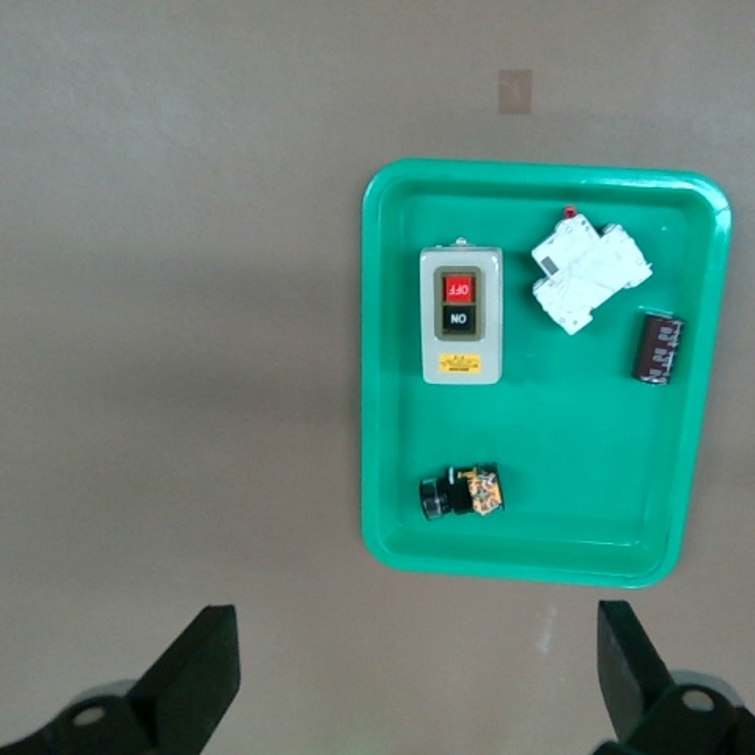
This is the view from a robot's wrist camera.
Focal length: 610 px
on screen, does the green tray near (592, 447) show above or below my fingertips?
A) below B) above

B

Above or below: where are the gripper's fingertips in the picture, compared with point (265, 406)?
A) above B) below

B

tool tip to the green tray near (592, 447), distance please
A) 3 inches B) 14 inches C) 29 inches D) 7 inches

B

